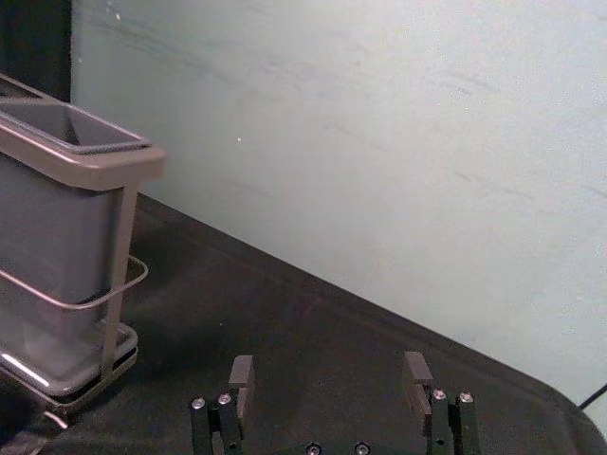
Comparing how far the surface at (84, 397) and the surface at (525, 328) are from the camera, the farther is the surface at (525, 328).
From the viewpoint of this photo, the surface at (156, 40) is 74.3 cm away.
When the surface at (462, 203) and the surface at (222, 335) are compared by camera distance, the farther is the surface at (462, 203).
From the lens, the surface at (358, 229) is about 74.1 cm away.
